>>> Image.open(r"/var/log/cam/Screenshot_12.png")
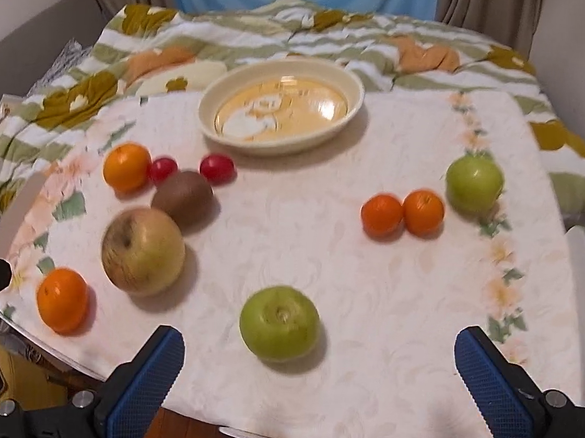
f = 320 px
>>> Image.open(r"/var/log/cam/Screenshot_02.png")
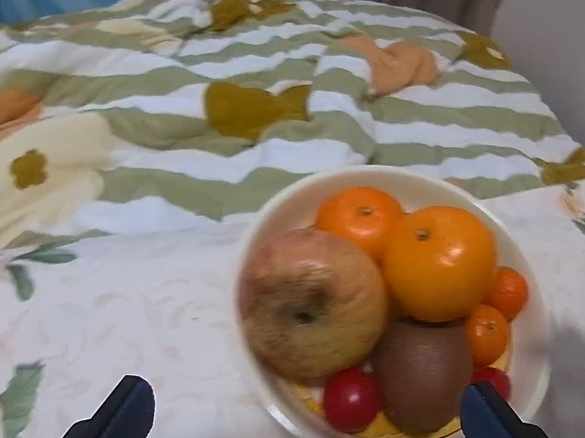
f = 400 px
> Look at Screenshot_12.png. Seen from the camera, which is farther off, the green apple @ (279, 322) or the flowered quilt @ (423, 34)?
flowered quilt
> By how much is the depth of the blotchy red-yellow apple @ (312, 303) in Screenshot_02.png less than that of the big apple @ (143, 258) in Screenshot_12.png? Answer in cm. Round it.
4
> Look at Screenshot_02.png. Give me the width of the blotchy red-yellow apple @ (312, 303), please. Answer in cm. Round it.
7
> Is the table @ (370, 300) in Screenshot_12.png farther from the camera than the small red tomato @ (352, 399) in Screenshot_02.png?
yes
